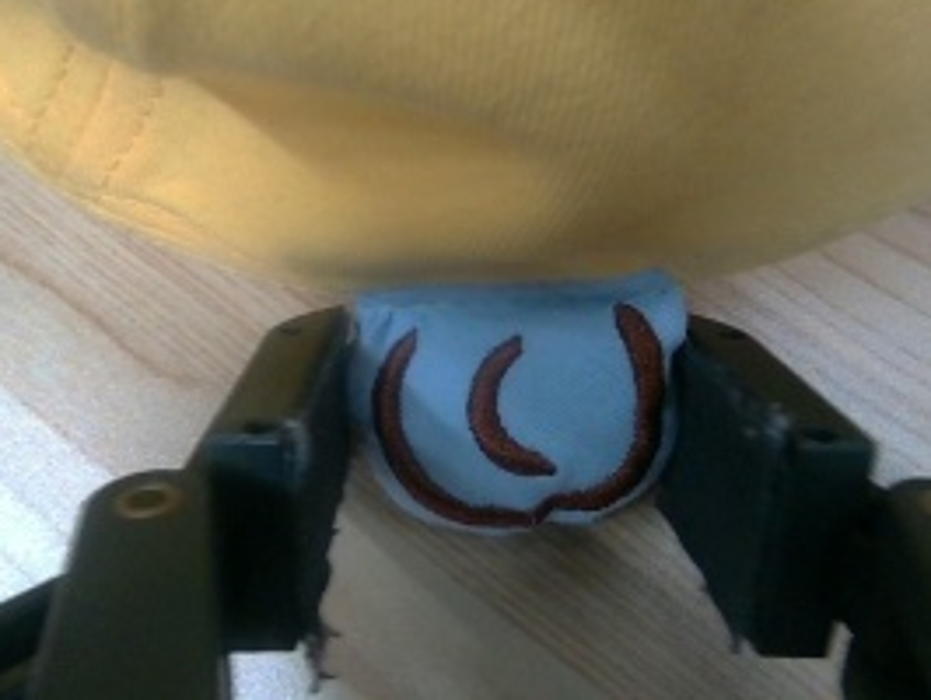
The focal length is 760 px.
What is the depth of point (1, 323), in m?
0.11
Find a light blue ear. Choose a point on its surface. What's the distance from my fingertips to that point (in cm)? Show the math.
Where the fingertips would meet: pixel (486, 383), depth ≈ 11.2 cm
Light blue ear: pixel (512, 407), depth ≈ 8.3 cm
Ahead = object depth - fingertip depth = 8.3 - 11.2 = -2.9 cm
Right of the fingertips ≈ 0.1 cm
Down from the fingertips ≈ 0.1 cm
Total distance = √(ahead² + right² + down²) = √((-2.9)² + 0.1² + 0.1²) = 2.9 cm
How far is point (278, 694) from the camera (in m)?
0.10
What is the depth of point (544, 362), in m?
0.08
